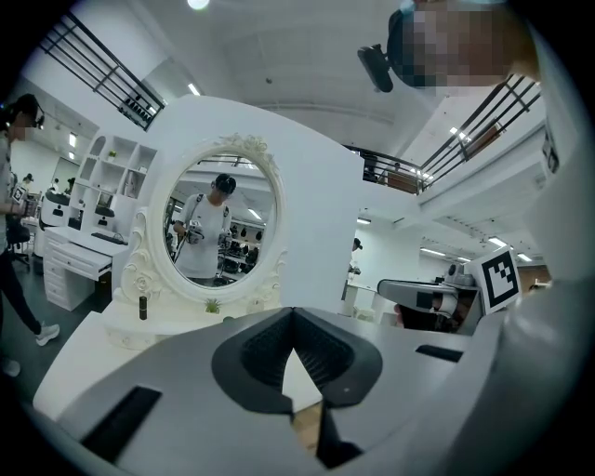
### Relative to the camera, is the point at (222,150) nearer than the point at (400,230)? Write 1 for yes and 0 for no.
1

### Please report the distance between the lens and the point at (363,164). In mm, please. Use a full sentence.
The z-distance from the camera to the point at (363,164) is 1005mm.

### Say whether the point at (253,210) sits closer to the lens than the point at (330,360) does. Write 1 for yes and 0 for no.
0

